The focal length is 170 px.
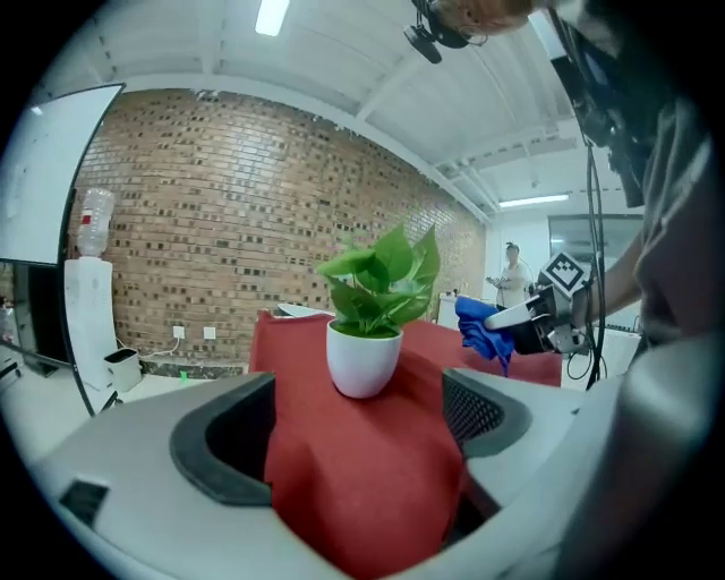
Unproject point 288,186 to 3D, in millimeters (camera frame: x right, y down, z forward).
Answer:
(-660, -891, 1331)

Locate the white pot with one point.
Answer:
[364,356]

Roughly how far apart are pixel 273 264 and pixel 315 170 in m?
0.983

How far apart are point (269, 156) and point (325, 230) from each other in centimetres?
86.5

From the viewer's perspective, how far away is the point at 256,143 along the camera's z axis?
1.117 metres

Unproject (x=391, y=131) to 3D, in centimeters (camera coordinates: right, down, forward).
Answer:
(41.4, -224.9, 198.2)

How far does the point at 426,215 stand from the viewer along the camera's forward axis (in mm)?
2349

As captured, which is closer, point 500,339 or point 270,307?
point 500,339

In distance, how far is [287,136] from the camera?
1247 mm

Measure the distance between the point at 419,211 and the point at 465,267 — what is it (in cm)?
165.7

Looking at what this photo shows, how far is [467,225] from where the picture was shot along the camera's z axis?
3.097 metres

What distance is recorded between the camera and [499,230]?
11.345 ft

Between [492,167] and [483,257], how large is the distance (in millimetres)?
2203

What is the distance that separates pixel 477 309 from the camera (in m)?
0.288

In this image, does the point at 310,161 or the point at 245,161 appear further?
the point at 310,161

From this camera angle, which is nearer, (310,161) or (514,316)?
(514,316)

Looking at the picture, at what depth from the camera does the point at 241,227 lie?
3.852ft

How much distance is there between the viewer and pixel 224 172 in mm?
1030
